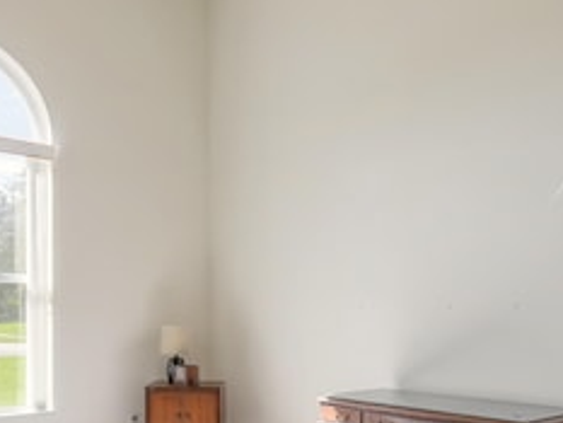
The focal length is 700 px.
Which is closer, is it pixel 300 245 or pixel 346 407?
pixel 346 407

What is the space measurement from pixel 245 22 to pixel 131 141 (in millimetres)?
1168

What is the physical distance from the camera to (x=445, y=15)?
3991mm

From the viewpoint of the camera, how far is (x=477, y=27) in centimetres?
384

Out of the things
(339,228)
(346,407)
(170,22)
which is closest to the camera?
(346,407)

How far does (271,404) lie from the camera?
4660mm

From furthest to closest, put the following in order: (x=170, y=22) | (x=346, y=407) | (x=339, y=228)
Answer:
1. (x=170, y=22)
2. (x=339, y=228)
3. (x=346, y=407)

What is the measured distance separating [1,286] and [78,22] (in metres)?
1.83

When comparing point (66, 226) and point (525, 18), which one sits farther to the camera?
point (66, 226)

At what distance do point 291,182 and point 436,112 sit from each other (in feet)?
3.63

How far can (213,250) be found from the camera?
5239 mm

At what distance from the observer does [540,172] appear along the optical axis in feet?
11.5

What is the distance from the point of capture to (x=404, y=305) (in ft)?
13.0

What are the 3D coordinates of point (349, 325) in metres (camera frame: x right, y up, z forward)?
(0.38, -0.69, 4.23)

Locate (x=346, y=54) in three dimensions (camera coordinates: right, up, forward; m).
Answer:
(0.36, 0.91, 4.48)

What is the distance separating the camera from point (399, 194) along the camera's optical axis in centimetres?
407

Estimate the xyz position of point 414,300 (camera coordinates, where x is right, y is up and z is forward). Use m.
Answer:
(0.70, -0.50, 3.92)

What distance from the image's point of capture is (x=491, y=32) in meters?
3.78

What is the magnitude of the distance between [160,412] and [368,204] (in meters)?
1.87

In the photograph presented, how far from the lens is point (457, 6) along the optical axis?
394 centimetres

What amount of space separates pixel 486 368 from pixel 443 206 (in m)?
0.86

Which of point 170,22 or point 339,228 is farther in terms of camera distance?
point 170,22

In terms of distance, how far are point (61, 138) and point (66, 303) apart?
108cm
